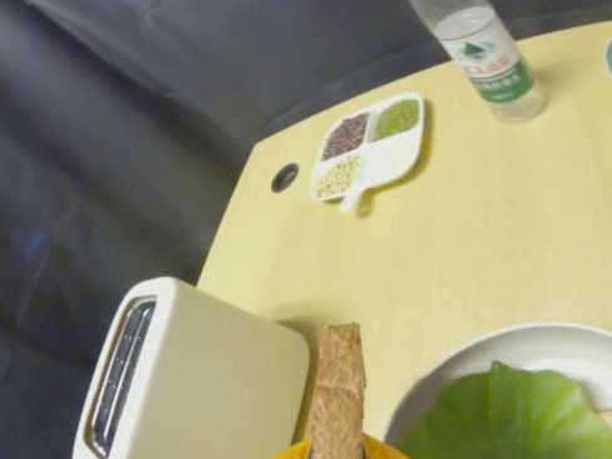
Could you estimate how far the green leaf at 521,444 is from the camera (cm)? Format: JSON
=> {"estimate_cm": 17.7}
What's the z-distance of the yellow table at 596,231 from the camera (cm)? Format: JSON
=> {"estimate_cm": 25.3}
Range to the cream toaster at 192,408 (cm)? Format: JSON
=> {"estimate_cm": 26.3}
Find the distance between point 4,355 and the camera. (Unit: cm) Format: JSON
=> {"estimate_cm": 58.7}
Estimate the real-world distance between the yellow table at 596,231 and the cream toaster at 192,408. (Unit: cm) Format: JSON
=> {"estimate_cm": 33.6}
